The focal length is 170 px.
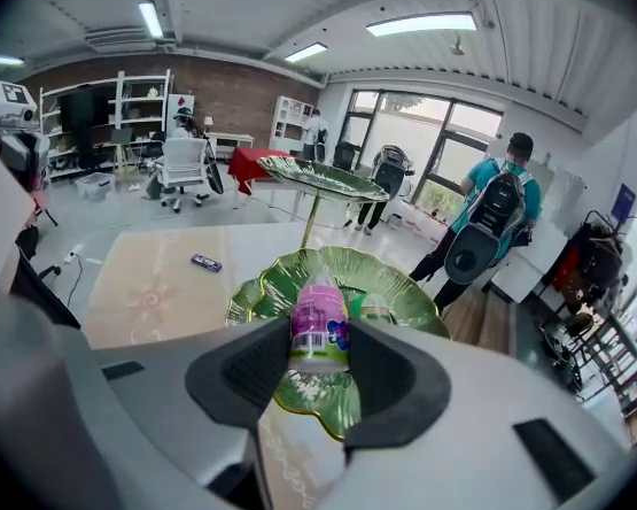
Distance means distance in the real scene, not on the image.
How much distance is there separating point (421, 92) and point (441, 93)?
1.437ft

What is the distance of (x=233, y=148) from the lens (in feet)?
11.96

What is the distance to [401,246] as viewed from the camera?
2413mm

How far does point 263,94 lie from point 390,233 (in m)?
4.55

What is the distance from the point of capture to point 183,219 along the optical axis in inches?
64.89

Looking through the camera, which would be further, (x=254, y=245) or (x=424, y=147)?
(x=424, y=147)

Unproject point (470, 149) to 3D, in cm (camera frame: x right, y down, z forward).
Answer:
(254.3, -168.3, 201.3)

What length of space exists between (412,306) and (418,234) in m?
3.03

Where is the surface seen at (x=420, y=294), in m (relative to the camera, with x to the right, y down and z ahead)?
(0.129, 0.052, 0.201)

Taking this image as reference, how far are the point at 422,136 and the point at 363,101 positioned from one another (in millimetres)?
1952

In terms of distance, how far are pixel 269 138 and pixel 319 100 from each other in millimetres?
1934

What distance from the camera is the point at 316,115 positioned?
3.14m

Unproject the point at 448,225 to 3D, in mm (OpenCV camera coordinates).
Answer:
(2169, -446, 2473)

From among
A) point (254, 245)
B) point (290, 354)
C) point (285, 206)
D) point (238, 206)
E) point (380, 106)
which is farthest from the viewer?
point (380, 106)

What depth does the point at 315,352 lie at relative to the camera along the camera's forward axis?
92 mm

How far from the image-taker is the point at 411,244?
2.55m

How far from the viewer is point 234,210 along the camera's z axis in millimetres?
2085

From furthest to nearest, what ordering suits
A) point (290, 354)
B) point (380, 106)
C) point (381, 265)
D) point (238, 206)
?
point (380, 106), point (238, 206), point (381, 265), point (290, 354)

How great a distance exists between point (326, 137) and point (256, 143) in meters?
1.99

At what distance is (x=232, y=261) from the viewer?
405mm

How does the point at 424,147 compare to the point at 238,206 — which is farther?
the point at 424,147

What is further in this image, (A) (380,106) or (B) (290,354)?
(A) (380,106)

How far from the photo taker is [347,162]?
3.59 meters
